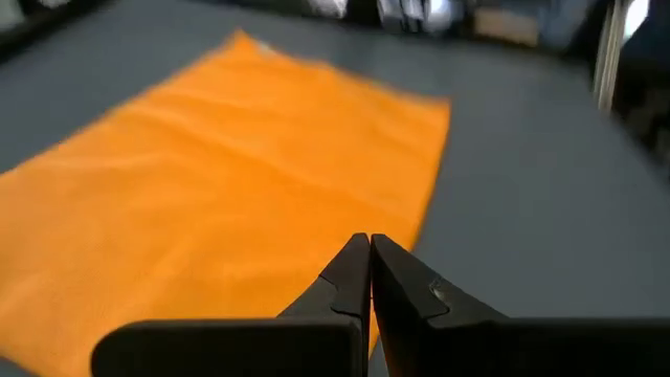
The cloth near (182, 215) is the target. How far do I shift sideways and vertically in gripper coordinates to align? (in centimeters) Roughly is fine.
left 13 centimeters; down 5 centimeters
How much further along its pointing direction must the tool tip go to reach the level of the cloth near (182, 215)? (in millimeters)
135 millimeters
